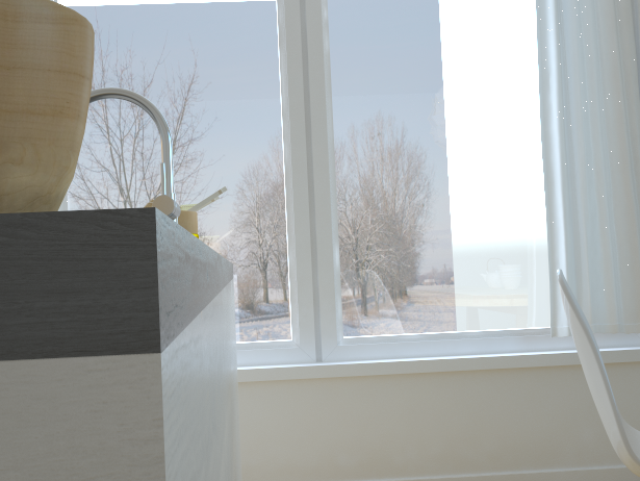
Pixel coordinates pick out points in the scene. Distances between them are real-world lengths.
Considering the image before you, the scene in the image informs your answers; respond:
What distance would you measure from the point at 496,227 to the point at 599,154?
0.50 meters

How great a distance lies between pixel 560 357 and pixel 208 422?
11.0ft

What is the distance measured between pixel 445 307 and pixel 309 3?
4.51ft

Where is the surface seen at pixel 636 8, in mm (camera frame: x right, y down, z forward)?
(1289, -945, 3781)

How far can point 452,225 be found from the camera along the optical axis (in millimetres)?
3838

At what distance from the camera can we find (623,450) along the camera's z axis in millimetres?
1934

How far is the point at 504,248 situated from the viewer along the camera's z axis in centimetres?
385

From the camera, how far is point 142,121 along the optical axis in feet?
12.3

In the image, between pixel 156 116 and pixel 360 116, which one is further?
pixel 360 116

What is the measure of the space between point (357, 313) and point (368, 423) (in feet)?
1.44

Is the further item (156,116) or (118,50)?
(118,50)

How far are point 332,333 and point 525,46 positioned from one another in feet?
4.76

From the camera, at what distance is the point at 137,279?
0.25m

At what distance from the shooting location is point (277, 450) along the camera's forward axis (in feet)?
12.0

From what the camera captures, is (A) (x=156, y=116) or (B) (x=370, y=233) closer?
(A) (x=156, y=116)

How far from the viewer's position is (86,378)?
248 millimetres

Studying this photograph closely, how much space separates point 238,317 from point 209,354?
10.4ft

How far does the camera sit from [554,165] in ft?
12.3

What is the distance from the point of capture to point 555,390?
376 cm

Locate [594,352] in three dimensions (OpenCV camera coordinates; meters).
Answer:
(0.58, 0.24, 1.97)

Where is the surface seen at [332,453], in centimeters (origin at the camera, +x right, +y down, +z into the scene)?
(5, 84, 367)
